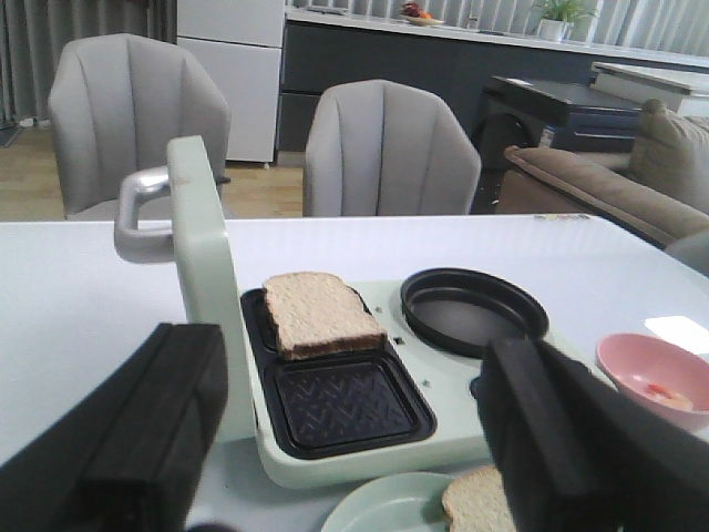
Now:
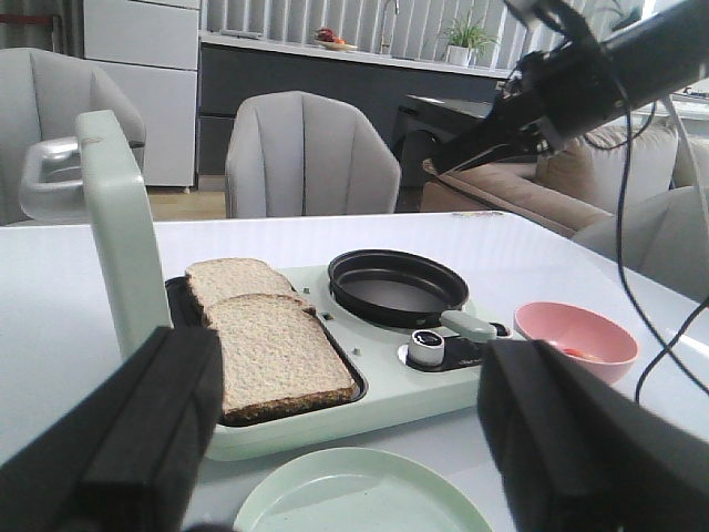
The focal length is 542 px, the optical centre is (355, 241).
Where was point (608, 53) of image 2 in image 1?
out of view
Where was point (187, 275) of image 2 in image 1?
[265, 289]
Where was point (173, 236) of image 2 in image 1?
[249, 234]
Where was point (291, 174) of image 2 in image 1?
[369, 164]
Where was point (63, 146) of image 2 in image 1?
[155, 178]
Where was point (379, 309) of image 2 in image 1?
[451, 337]
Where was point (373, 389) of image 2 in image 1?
[443, 427]
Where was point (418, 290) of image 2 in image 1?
[493, 315]
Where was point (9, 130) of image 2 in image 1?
[107, 113]
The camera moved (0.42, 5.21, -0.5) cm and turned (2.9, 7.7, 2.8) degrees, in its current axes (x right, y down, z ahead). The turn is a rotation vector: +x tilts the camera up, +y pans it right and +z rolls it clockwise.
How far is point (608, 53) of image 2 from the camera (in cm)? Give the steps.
Match in image 1: out of view, so can't triangulate
Estimated depth: about 37.5 cm
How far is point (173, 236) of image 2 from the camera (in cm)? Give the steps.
Match in image 1: (249, 234)
Lens distortion: small
Corrected for the turn = (249, 234) rotated by (-2.9, -7.7, -2.8) degrees = (171, 269)
Disparity in y = 269 - 236 = 33 px
Pixels from centre = 269 - 241 = 28 px
Depth = (focal length * move down - pixels from centre * move ahead) / disparity = (542 * 5.21 - 28 * (-0.5)) / 33 = (2823.82 - (-14)) / 33 = 2837.82 / 33 = 86.0 cm
